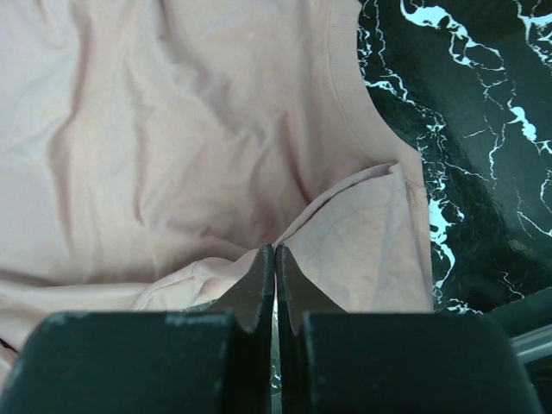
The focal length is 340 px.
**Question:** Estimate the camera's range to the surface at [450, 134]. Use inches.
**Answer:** approx. 10.3 inches

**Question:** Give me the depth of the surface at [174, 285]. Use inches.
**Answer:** approx. 11.6 inches

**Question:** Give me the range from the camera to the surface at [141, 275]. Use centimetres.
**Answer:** approx. 33.0 centimetres

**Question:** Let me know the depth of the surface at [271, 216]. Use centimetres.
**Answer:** approx. 29.7 centimetres

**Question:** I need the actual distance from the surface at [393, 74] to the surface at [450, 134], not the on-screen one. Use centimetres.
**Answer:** approx. 6.5 centimetres

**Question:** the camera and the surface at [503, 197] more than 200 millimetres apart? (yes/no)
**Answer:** yes

